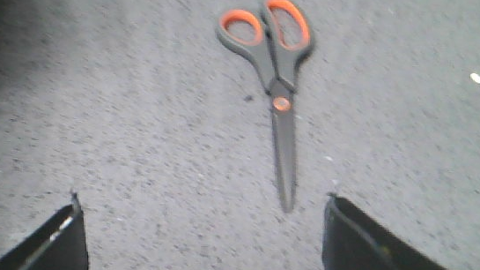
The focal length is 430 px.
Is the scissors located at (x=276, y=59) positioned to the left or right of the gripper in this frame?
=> right
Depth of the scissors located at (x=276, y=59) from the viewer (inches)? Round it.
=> 13 in
